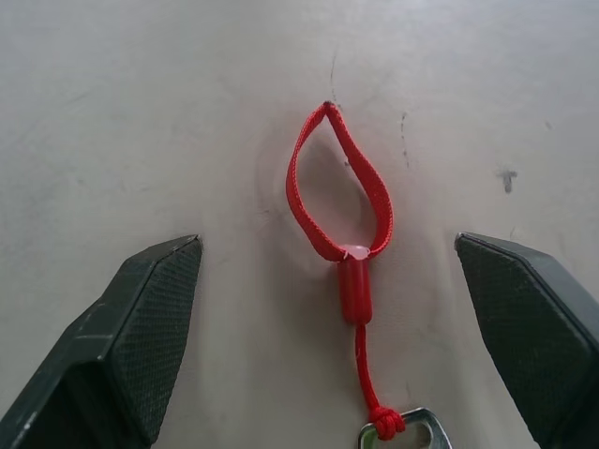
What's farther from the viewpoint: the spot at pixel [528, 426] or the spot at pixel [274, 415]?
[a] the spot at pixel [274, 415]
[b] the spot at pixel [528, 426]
a
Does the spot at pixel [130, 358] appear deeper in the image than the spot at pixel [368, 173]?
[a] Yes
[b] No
b
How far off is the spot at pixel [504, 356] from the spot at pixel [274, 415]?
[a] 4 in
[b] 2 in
b
